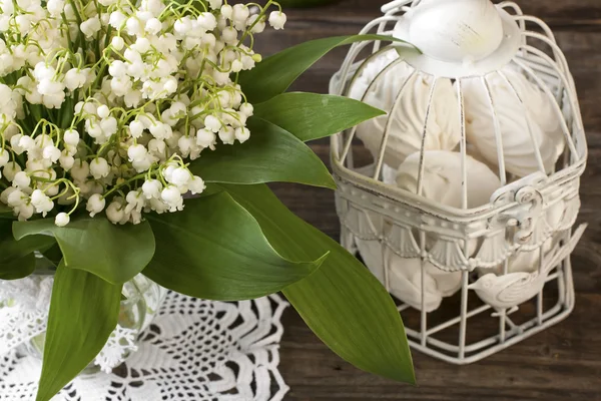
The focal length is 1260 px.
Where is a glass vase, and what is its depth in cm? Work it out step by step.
Pixel: (129, 314)
Endpoints: (19, 352), (165, 294)
Size in pixels = √((165 - 19)² + (352 - 294)²) = 157 px
Physical size ≈ 8.5 cm
Depth = focal length × physical size / size in pixels = 1260 × 8.5 / 157 = 68.2 cm
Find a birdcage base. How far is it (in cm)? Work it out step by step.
Pixel: (484, 317)
Endpoints: (406, 329), (572, 309)
Size in pixels = √((572 - 406)² + (329 - 309)²) = 167 px
Physical size ≈ 9.4 cm
Depth = focal length × physical size / size in pixels = 1260 × 9.4 / 167 = 70.9 cm
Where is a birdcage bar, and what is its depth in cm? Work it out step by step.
Pixel: (423, 289)
Endpoints: (422, 230), (424, 346)
Size in pixels = √((424 - 422)² + (346 - 230)²) = 116 px
Physical size ≈ 6.3 cm
Depth = focal length × physical size / size in pixels = 1260 × 6.3 / 116 = 68.4 cm
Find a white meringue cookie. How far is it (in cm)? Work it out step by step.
Pixel: (406, 109)
Endpoints: (361, 72), (453, 148)
Size in pixels = √((453 - 361)² + (148 - 72)²) = 119 px
Physical size ≈ 6.4 cm
Depth = focal length × physical size / size in pixels = 1260 × 6.4 / 119 = 67.8 cm
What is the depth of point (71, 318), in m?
0.548
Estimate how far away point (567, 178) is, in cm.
65.6
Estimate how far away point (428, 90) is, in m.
0.679
